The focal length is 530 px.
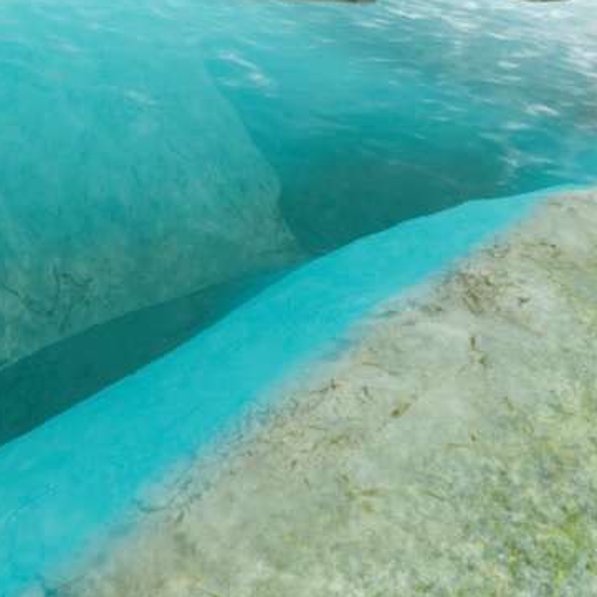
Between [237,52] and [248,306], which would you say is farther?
[237,52]

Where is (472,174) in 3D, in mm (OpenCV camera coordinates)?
(6669, -4639, 20555)

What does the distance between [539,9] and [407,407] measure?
23319 mm

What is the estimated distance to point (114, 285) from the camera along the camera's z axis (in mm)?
13632

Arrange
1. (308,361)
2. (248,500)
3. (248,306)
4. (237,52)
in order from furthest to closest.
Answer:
1. (237,52)
2. (248,306)
3. (308,361)
4. (248,500)

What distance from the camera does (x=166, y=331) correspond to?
12815mm

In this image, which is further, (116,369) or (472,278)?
(116,369)

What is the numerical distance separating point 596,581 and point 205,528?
3287mm

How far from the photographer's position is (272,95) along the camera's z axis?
17.5 metres

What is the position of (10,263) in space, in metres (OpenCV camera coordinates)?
(-6.78, -0.75, 12.74)

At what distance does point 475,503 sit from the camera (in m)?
4.59

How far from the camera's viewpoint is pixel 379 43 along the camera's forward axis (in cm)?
1885

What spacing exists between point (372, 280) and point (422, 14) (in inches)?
669

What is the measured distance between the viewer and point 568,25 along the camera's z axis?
79.1 ft

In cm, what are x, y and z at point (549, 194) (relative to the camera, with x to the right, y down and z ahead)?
(469, -189, 994)

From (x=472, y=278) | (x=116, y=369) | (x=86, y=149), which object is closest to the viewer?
(x=472, y=278)

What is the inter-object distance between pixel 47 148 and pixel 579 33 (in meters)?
23.9

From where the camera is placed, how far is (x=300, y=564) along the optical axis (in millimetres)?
3993

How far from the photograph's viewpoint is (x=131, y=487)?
485 centimetres

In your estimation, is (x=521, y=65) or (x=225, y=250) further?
(x=521, y=65)

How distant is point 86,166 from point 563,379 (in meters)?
11.8

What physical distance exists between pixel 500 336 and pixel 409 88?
51.5 feet

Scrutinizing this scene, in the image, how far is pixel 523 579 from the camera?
13.5ft
